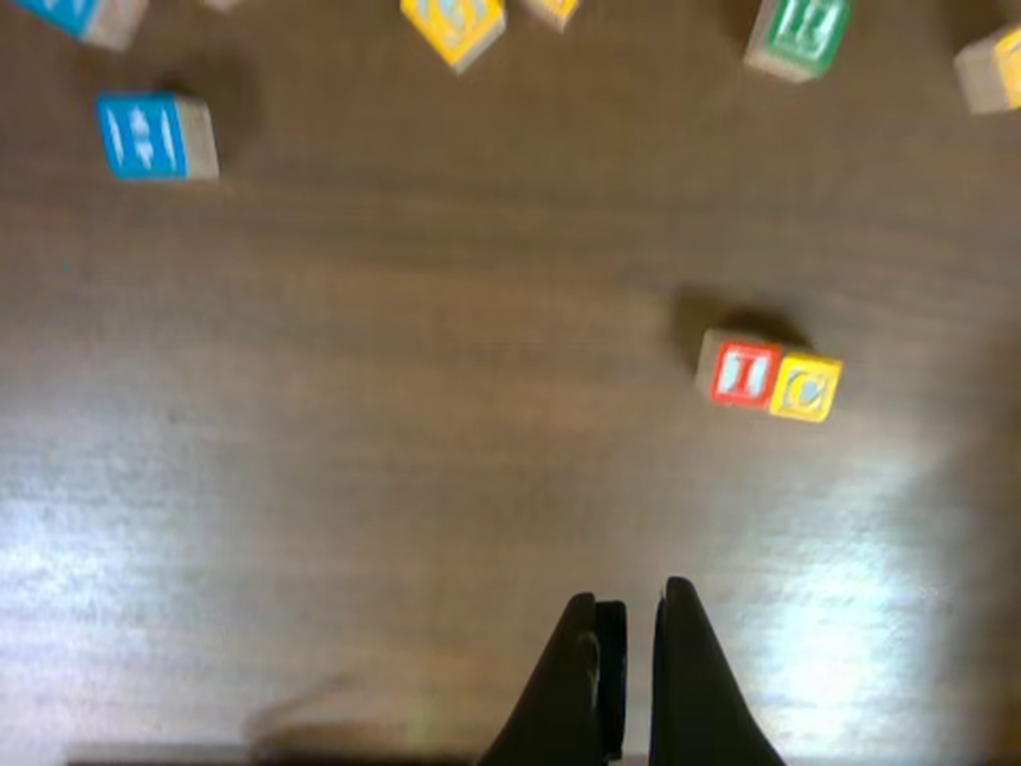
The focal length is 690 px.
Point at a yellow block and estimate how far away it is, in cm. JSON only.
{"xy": [809, 373], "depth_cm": 33.6}
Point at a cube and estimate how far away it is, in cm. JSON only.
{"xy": [798, 62], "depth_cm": 29.6}
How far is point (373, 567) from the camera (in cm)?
37.7
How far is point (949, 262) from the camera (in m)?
0.360
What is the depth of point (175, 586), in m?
0.369
